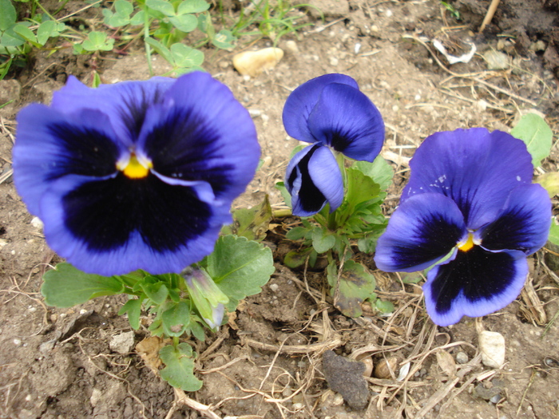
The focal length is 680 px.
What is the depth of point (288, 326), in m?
0.256
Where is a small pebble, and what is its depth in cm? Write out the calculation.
Position in the image: (257, 61)
Edge pixels: (234, 66), (283, 54)
Size in pixels = sqrt((283 - 234)^2 + (66 - 54)^2) = 50 px
Real size ≈ 2.5 cm
Depth = focal length * real size / size in pixels = 680 * 2.5 / 50 = 34.0 cm
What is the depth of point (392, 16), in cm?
37.2
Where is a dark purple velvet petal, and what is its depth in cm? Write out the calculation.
Position in the image: (128, 223)
Edge pixels: (39, 215), (229, 222)
Size in pixels = sqrt((229 - 39)^2 + (222 - 215)^2) = 190 px
Real size ≈ 4.9 cm
Depth = focal length * real size / size in pixels = 680 * 4.9 / 190 = 17.5 cm
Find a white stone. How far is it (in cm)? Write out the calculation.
Position in the image: (492, 349)
Edge pixels: (488, 330), (496, 367)
Size in pixels = sqrt((496 - 488)^2 + (367 - 330)^2) = 38 px
Real size ≈ 1.4 cm
Depth = focal length * real size / size in pixels = 680 * 1.4 / 38 = 25.1 cm
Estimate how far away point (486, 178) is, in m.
0.201
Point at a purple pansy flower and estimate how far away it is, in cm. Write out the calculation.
Position in the image: (136, 170)
Edge pixels: (18, 191), (258, 148)
Size in pixels = sqrt((258 - 18)^2 + (191 - 148)^2) = 244 px
Real size ≈ 6.2 cm
Depth = focal length * real size / size in pixels = 680 * 6.2 / 244 = 17.3 cm
